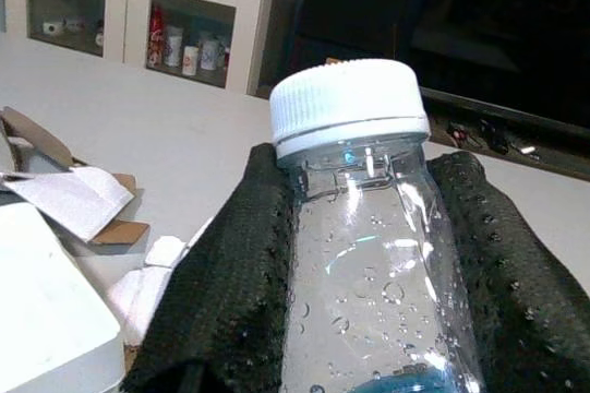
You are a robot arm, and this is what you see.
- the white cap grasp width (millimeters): 14
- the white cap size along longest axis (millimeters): 30
